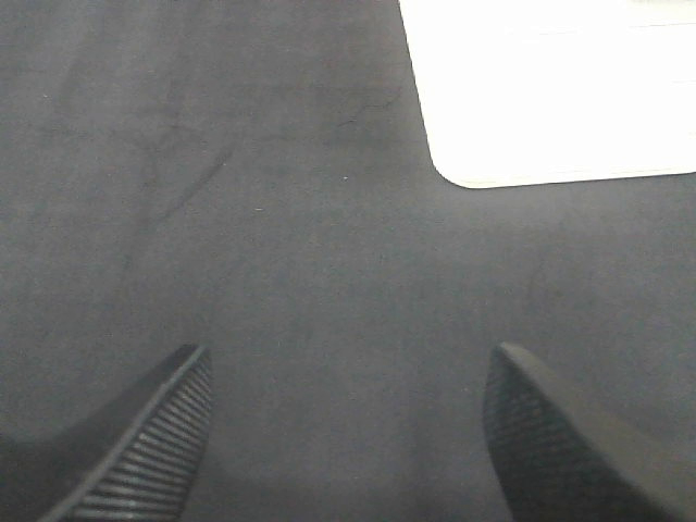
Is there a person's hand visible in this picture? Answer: No, no hand is visible.
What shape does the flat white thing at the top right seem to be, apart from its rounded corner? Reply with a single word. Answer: Rectangular
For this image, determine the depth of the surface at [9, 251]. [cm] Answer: 38.2cm
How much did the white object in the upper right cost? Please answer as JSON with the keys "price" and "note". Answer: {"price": null, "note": "The photo doesn't show what it cost, so I can't tell."}
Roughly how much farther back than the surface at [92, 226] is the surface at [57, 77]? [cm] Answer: 8.6cm
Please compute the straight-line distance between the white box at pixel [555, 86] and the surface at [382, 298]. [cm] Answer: 24.6cm
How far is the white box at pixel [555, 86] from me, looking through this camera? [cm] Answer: 45.8cm
